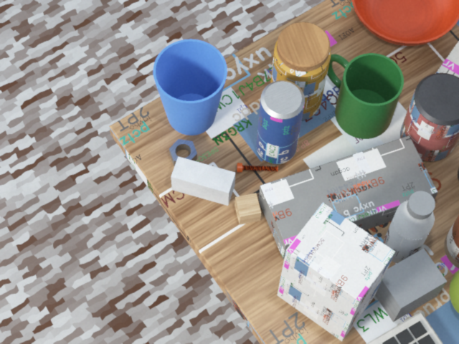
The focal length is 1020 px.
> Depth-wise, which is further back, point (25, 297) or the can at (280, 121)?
point (25, 297)
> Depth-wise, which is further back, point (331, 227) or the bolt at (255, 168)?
the bolt at (255, 168)
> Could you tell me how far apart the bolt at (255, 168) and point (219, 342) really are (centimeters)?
74 cm
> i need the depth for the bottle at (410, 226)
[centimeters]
117 cm
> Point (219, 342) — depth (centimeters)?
197 cm
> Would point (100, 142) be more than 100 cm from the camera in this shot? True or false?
true
